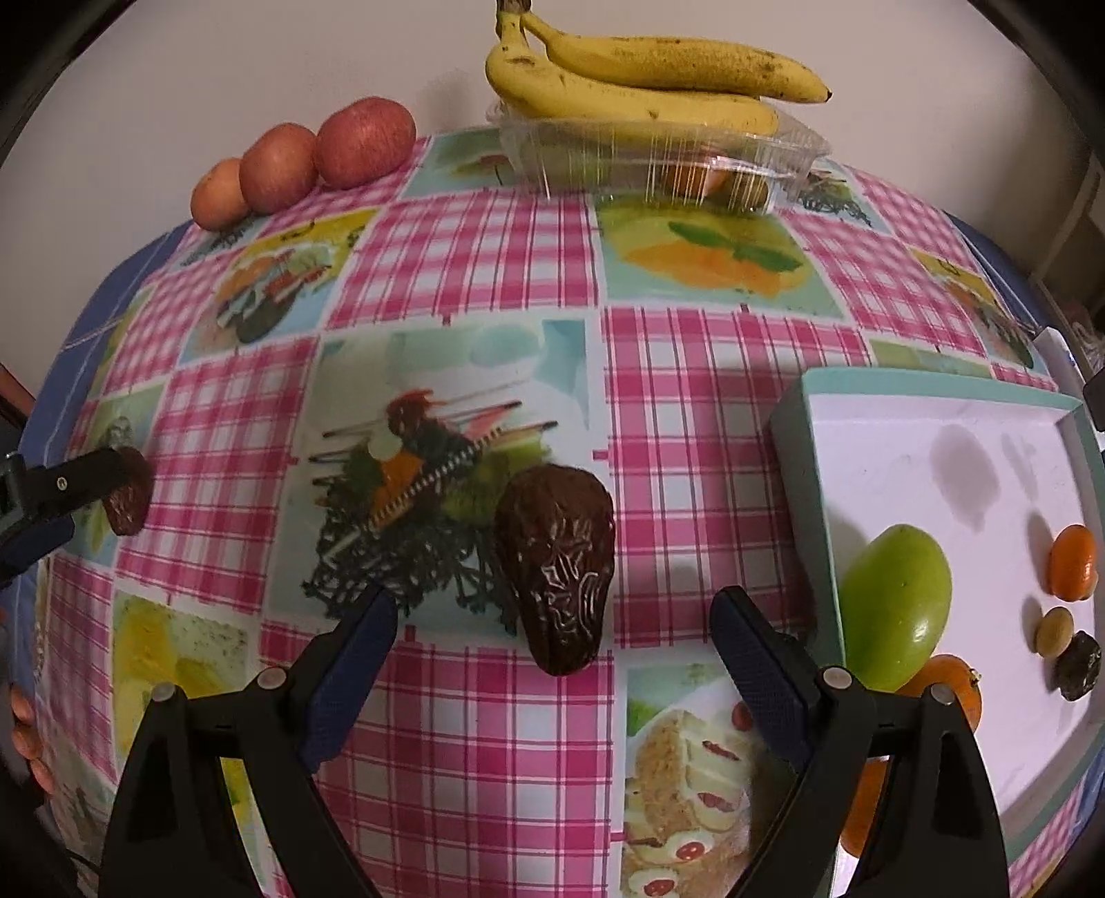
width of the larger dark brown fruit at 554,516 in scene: 28 millimeters
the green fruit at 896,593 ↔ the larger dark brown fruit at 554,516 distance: 93 millimeters
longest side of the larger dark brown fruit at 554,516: 55 millimeters
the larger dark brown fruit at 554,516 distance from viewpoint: 101 millimeters
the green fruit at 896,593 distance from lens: 79 millimeters
